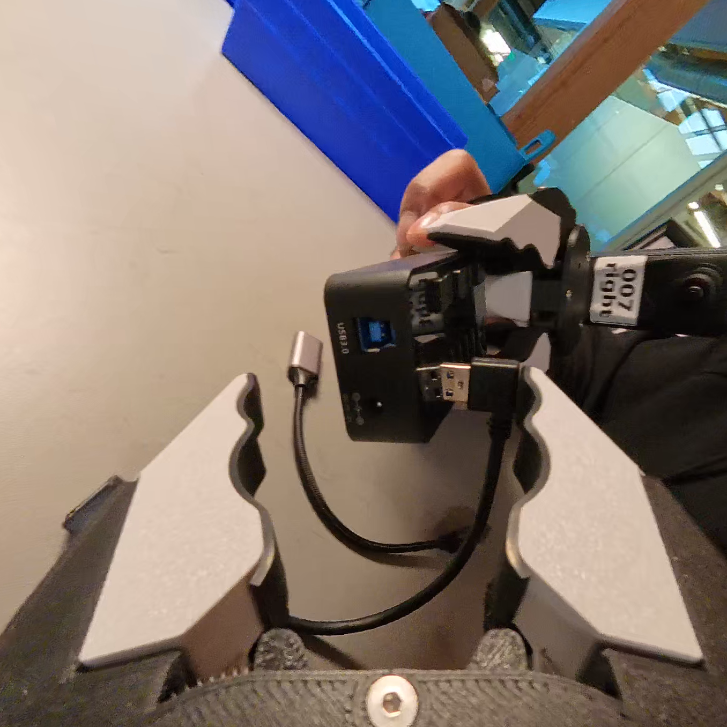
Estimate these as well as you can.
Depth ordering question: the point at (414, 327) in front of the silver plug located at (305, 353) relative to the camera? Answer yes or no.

Yes.

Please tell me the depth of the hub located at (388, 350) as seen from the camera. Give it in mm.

117 millimetres.

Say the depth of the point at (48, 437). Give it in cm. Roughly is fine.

15 centimetres.

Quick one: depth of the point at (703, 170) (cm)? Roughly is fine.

260 centimetres.

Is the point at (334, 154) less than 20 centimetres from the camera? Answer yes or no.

No.

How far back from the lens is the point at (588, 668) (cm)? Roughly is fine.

6 centimetres.

